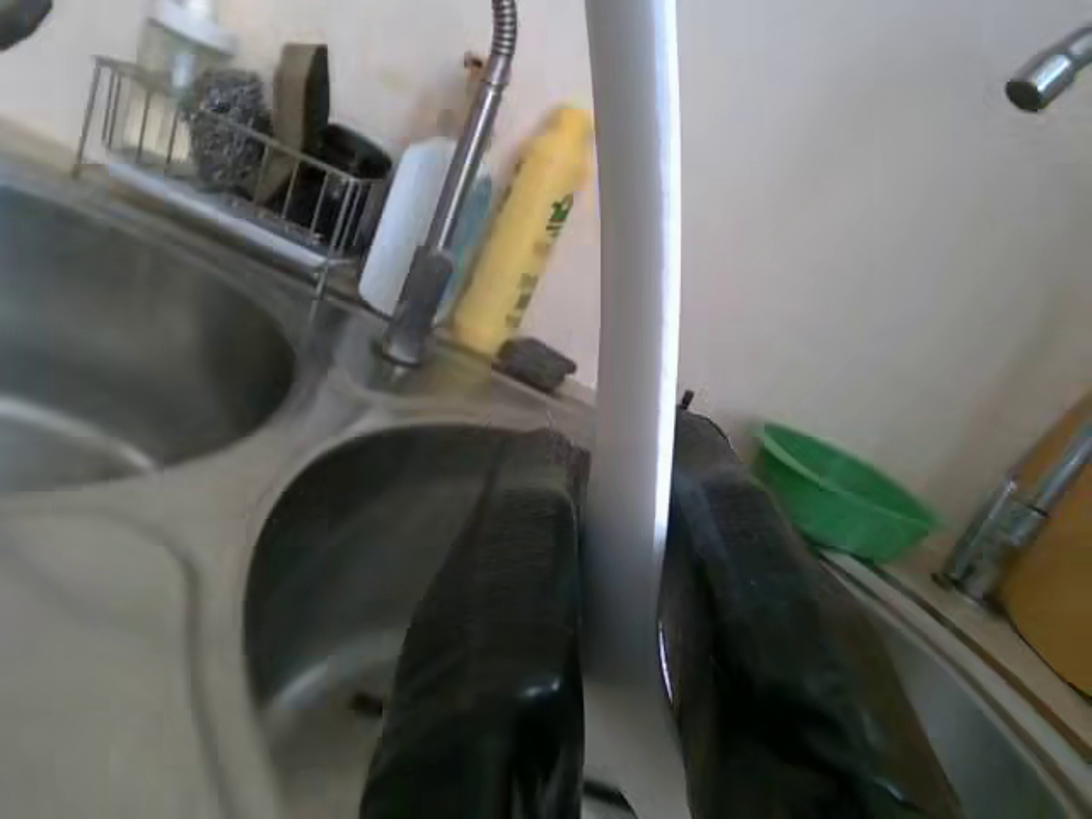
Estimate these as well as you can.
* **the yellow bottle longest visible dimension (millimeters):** 189
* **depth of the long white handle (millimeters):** 72
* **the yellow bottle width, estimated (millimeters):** 45
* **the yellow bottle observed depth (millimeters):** 494
